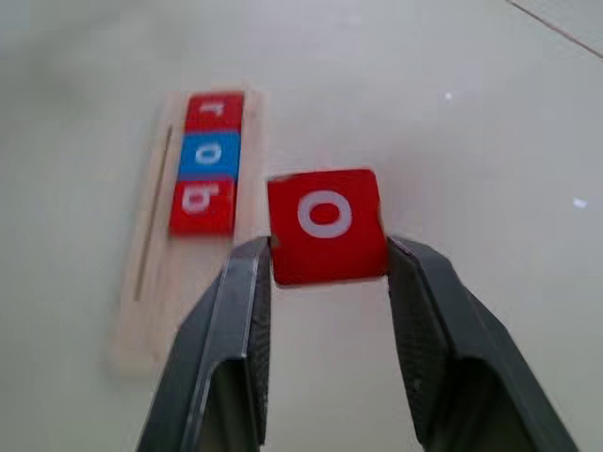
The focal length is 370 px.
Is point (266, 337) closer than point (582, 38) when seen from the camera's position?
Yes

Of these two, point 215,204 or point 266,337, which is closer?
point 266,337

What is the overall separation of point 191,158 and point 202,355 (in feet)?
0.538

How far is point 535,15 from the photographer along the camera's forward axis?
25.6cm

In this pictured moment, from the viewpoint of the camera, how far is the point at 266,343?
2.99 inches

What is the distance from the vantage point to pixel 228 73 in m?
0.245

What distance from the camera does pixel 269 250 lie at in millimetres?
101

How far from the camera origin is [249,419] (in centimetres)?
6.6

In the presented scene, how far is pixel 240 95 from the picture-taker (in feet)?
0.764

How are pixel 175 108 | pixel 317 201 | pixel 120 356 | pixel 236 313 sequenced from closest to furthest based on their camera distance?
1. pixel 236 313
2. pixel 317 201
3. pixel 120 356
4. pixel 175 108

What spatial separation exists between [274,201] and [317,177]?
0.047 ft

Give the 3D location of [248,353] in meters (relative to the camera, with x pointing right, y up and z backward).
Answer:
(-0.008, -0.021, -0.061)

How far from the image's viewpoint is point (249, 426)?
66 mm

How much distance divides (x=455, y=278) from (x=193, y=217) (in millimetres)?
148

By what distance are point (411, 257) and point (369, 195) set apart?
0.030 m

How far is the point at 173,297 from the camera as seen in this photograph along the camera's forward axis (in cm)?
17.6

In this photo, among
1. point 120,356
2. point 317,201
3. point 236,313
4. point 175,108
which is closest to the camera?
point 236,313

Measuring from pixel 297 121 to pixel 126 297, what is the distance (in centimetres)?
13.4

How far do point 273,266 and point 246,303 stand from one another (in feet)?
0.106

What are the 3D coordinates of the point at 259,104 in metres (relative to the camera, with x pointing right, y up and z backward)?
(-0.023, 0.075, -0.230)

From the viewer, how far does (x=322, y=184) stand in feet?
0.354

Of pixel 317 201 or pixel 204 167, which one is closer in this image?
pixel 317 201

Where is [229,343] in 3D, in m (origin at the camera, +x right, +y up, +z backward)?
(-0.011, -0.020, -0.062)
